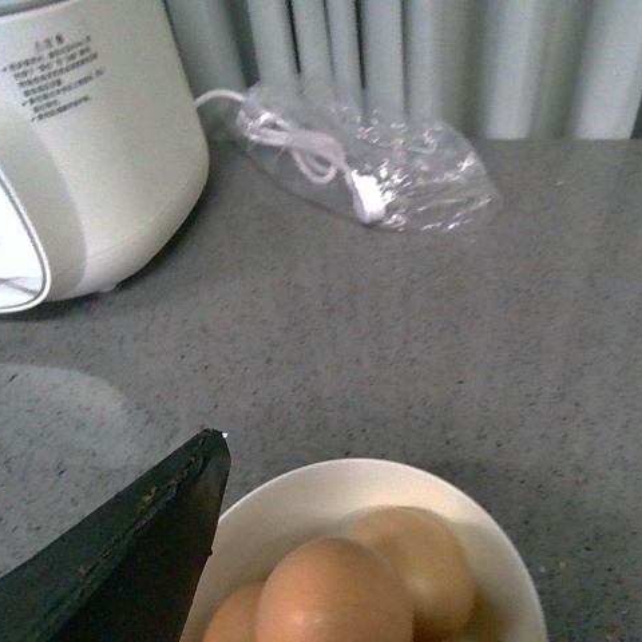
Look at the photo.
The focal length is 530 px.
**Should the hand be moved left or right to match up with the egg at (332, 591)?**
left

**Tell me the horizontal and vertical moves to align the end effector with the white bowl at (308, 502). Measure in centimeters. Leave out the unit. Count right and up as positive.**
(-3.9, -8.5)

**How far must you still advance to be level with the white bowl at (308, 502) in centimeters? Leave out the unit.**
6.3

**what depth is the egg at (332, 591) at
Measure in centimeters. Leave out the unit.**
13.1

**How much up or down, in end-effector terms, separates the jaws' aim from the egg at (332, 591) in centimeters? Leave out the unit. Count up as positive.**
-5.2

